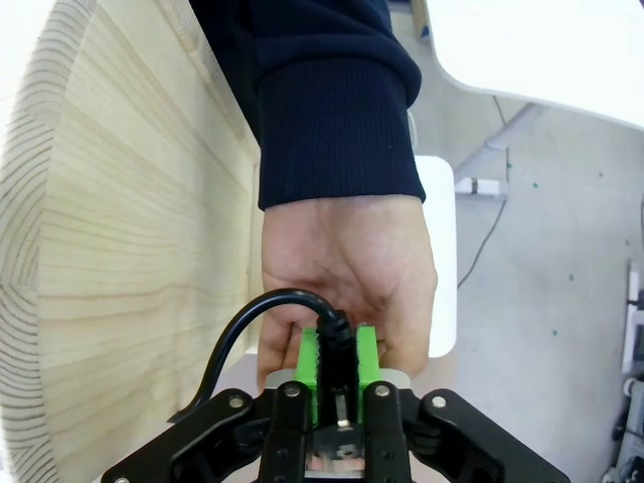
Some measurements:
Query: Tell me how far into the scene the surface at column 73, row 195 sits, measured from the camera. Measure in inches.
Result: 3.6 inches
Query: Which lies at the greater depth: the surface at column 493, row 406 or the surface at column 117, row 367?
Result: the surface at column 493, row 406
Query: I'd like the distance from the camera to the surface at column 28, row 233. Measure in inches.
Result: 2.8 inches
